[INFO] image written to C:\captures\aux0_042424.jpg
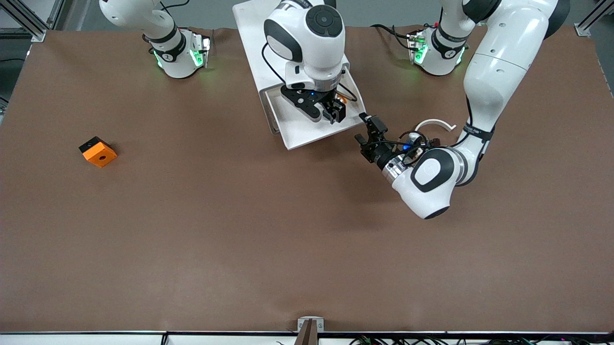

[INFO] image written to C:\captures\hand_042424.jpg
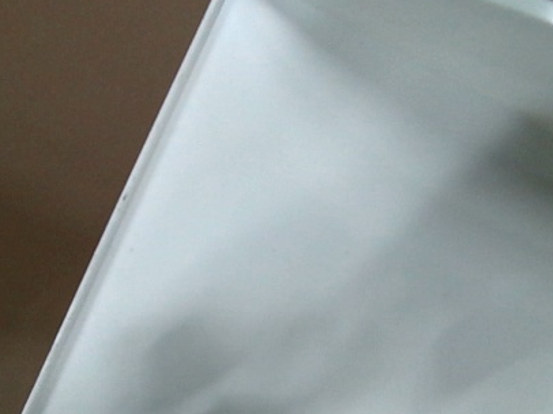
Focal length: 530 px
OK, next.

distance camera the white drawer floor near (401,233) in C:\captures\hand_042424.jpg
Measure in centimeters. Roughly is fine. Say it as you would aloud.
twenty-one centimetres
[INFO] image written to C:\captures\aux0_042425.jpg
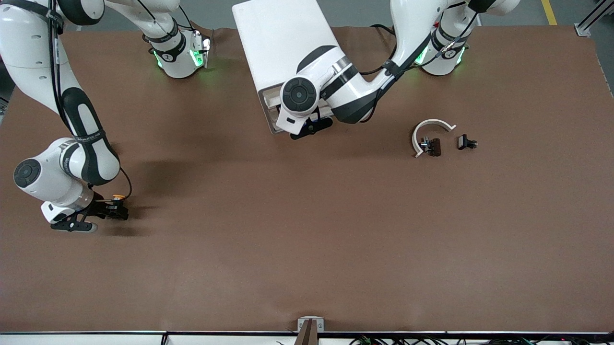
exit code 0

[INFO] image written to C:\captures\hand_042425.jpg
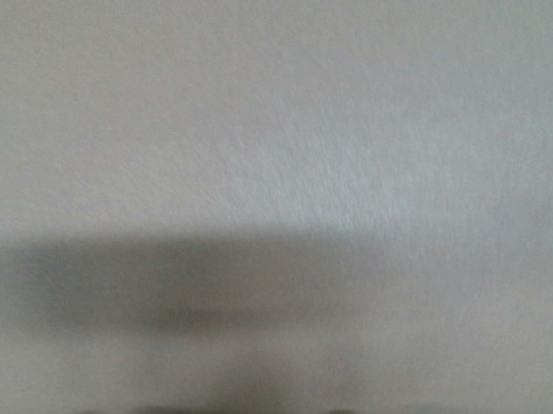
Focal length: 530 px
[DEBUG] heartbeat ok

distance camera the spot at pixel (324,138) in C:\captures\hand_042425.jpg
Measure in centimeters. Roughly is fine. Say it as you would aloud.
sixteen centimetres
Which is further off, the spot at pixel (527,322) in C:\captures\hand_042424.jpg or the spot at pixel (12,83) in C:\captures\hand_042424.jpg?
the spot at pixel (12,83) in C:\captures\hand_042424.jpg
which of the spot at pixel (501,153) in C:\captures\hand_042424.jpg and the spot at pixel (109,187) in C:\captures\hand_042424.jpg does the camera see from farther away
the spot at pixel (109,187) in C:\captures\hand_042424.jpg
